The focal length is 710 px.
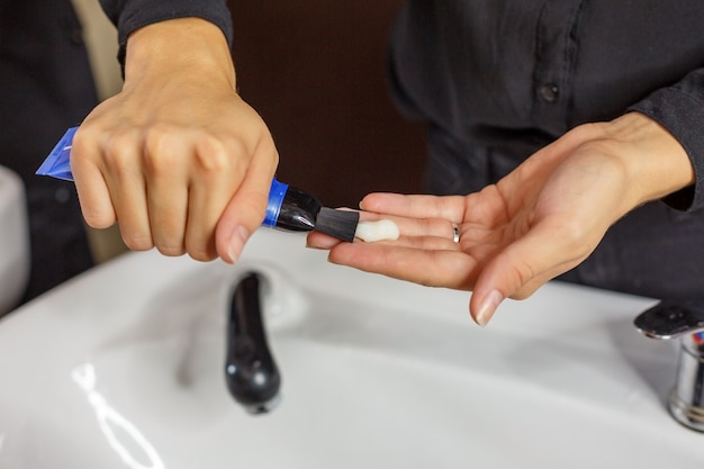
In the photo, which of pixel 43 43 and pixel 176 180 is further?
pixel 43 43

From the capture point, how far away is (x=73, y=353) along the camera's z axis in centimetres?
47

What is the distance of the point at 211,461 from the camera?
460mm

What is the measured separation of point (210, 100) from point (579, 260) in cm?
20

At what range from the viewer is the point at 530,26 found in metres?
0.48

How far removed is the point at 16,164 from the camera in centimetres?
69

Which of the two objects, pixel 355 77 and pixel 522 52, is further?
pixel 355 77

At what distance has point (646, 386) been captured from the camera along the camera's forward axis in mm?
431

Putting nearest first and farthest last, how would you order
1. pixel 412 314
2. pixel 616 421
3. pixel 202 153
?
pixel 202 153 → pixel 616 421 → pixel 412 314

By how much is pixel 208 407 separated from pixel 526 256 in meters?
0.26

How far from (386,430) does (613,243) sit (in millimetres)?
239

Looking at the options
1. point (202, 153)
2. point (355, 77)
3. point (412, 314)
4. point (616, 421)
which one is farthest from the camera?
point (355, 77)

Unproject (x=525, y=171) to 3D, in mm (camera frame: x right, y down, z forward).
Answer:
(104, -38, 425)

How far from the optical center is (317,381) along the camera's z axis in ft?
1.63

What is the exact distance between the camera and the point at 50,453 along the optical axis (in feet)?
1.42

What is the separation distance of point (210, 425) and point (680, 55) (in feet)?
1.27

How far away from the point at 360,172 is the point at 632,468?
1.20ft

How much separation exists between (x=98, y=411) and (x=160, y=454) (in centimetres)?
5

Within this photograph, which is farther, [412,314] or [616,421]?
[412,314]

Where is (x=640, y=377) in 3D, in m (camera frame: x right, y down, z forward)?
(0.18, 0.09, 0.44)

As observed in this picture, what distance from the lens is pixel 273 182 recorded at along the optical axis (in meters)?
0.34

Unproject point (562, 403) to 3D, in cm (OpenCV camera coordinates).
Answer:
(13, 10, 43)

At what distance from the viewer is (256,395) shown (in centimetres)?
42
